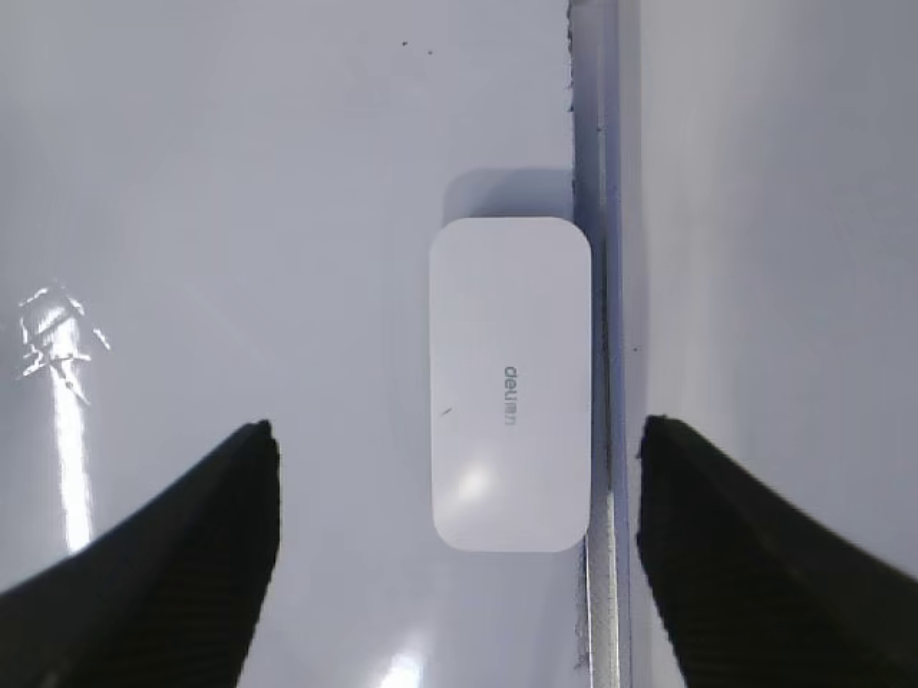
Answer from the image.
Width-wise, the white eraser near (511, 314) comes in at 6 centimeters.
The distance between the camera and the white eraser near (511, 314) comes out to 28 centimeters.
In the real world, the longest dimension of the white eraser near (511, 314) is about 14 centimeters.
